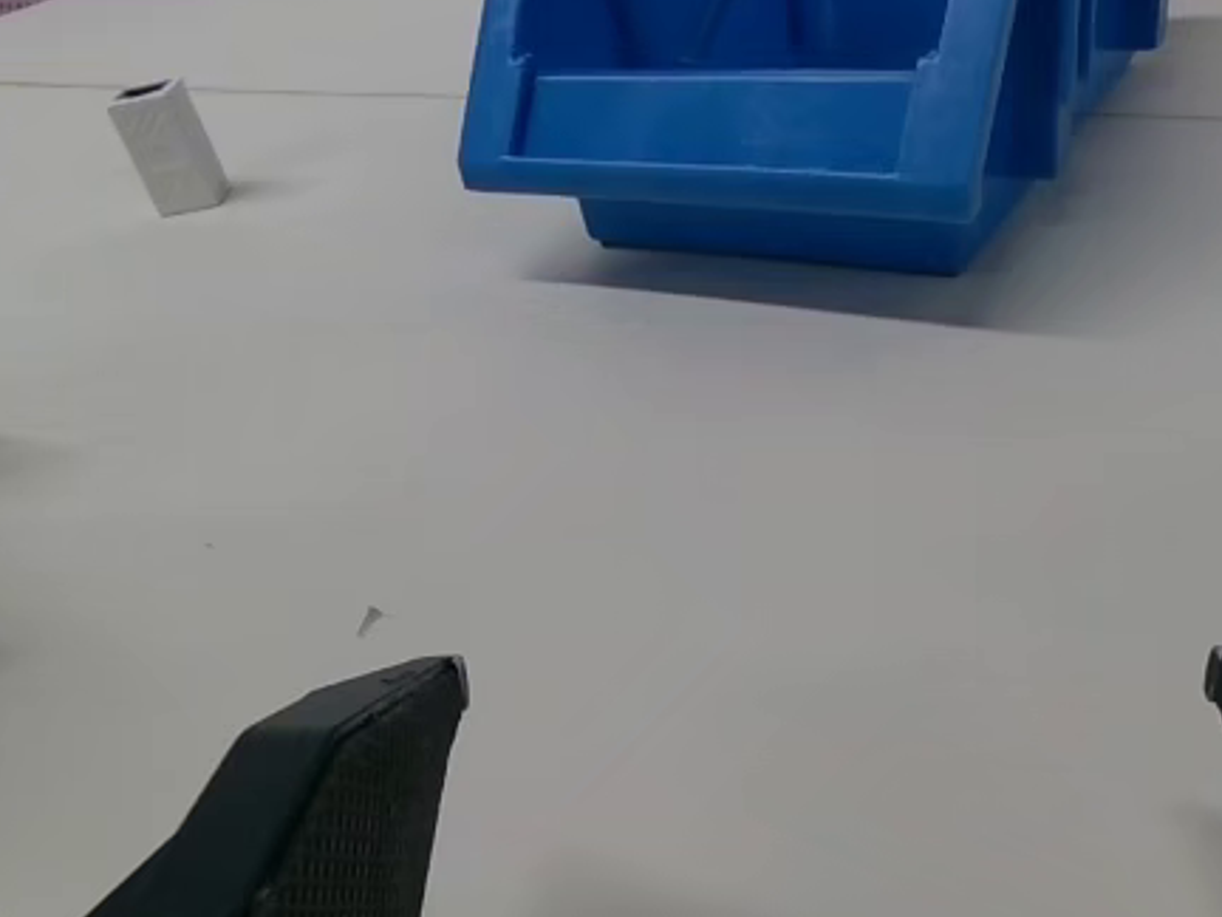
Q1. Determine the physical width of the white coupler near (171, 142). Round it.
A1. 2 centimeters

